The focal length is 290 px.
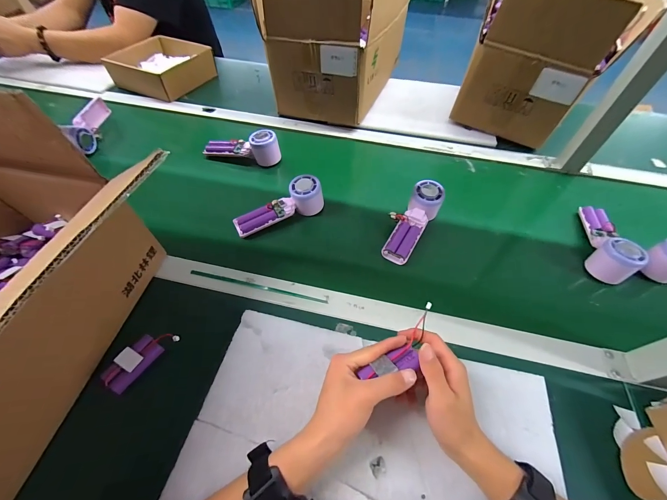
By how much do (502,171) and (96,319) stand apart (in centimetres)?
82.4

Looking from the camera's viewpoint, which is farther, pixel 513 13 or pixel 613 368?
pixel 513 13

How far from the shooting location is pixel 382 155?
2.676 feet

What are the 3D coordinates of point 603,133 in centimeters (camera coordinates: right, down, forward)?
(51.8, -22.3, 55.8)

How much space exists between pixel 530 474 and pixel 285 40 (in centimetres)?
78.7

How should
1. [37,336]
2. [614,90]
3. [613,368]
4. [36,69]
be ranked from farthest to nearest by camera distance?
[36,69]
[614,90]
[613,368]
[37,336]

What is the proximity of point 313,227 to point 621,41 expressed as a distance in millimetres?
673

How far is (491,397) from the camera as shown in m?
0.36

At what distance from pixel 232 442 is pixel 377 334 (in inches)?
8.41

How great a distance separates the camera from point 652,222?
61.0cm

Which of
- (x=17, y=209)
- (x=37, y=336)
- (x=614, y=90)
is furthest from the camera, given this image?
(x=614, y=90)

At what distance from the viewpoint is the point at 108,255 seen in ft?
1.18

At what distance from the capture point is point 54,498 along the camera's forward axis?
0.33 m

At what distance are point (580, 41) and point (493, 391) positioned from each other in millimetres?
614

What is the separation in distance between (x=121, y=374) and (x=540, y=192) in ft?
2.81

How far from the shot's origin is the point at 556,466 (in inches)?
12.37

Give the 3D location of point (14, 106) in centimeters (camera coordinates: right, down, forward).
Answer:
(-29.8, -13.4, 27.2)

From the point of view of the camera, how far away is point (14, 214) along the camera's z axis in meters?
0.47

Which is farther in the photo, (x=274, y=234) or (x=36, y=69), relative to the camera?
(x=36, y=69)

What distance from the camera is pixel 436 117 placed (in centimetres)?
75.5

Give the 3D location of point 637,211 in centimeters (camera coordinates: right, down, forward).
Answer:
(64.3, -8.2, 61.7)

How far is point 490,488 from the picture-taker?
27.1 cm
